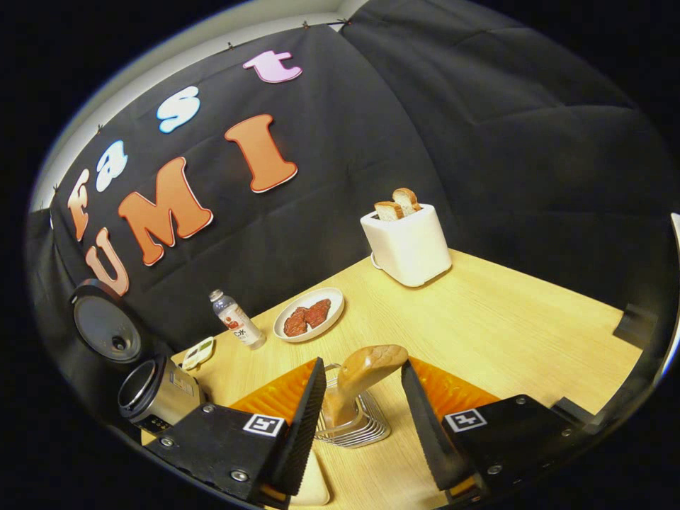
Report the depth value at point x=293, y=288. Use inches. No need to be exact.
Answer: 29 inches.
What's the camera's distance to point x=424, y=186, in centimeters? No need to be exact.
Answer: 75 centimeters.
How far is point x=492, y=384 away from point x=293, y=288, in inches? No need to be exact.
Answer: 26 inches.
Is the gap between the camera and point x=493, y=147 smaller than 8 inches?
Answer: No.
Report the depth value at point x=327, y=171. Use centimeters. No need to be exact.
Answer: 67 centimeters.
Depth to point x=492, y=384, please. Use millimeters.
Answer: 166 millimeters.
